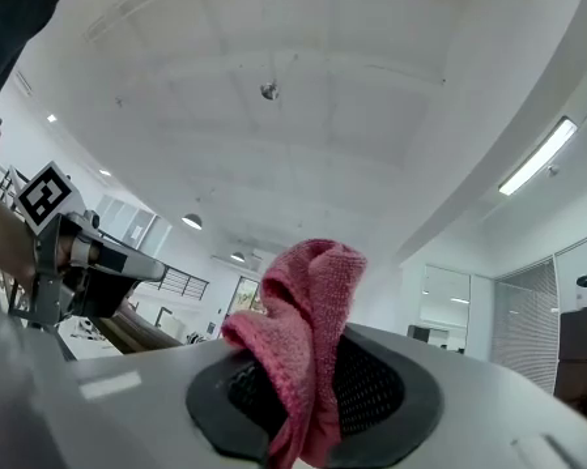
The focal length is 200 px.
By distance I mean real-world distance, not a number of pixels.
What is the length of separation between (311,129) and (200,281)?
677.7 centimetres

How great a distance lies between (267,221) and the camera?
553.1 centimetres

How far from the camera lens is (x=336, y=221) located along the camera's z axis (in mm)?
4519

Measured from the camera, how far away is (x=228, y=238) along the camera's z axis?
7.347 metres

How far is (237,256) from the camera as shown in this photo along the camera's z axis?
6281 millimetres

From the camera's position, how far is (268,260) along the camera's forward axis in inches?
243.47

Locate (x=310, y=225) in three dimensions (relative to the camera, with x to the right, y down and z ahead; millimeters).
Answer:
(436, -239, 5102)

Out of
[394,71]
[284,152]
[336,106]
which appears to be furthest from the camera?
[284,152]

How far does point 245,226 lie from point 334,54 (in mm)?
5167

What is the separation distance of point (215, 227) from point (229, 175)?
114.25 inches

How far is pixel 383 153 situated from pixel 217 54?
2.586 meters

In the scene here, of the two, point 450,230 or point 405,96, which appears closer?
point 405,96

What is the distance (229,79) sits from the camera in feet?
7.265

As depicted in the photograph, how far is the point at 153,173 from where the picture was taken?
13.412 feet

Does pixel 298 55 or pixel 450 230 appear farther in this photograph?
pixel 450 230

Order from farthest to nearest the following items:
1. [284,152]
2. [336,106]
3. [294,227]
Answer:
[294,227], [284,152], [336,106]

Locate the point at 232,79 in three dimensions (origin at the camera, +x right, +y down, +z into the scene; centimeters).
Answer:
(-88.5, -205.6, 220.5)

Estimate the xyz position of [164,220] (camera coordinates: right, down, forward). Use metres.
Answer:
(-3.948, -0.404, 5.586)

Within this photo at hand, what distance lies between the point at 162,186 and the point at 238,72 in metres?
3.589

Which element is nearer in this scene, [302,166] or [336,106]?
[336,106]

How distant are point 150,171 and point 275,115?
3369 mm

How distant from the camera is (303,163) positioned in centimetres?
325.1

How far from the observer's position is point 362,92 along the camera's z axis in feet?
5.954
